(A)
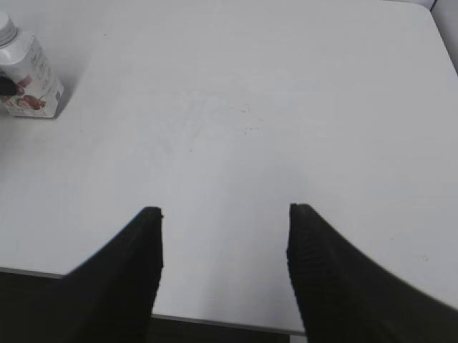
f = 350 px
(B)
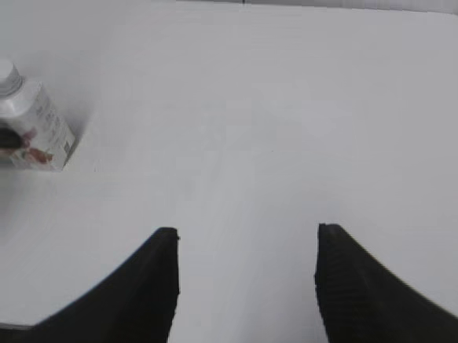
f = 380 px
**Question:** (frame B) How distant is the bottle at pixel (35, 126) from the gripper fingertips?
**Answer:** 36.5 cm.

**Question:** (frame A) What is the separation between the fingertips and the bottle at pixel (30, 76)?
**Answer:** 36.1 cm.

